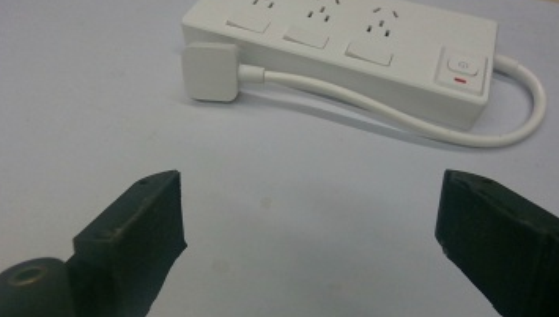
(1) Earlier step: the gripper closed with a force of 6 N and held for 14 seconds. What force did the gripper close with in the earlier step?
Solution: 6 N
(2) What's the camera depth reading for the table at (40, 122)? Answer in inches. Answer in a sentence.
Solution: The table at (40, 122) sits about 9.0in away.
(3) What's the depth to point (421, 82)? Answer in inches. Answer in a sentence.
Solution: I'd estimate 8.3in.
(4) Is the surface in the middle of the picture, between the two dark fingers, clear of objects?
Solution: Yes, there are no objects on the surface there.
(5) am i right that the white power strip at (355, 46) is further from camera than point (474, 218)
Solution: Yes.
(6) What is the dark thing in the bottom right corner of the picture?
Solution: It is a dark gripper finger.
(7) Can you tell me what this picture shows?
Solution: A white power strip with its cord lies on a plain pale surface, with two dark gripper fingers reaching in from the lower left and right.
